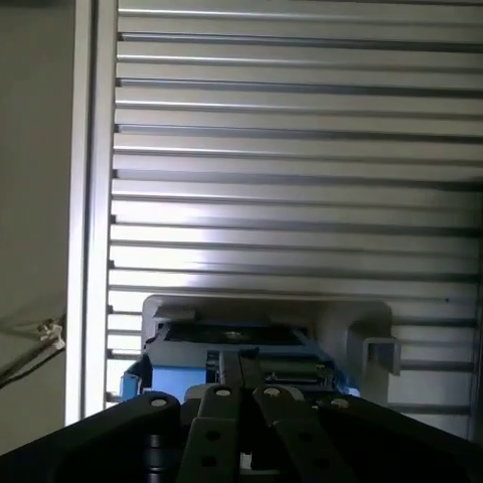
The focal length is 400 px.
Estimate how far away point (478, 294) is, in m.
0.344
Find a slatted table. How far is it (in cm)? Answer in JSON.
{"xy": [288, 242], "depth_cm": 34.7}
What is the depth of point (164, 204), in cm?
34.8
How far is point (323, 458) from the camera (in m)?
0.075
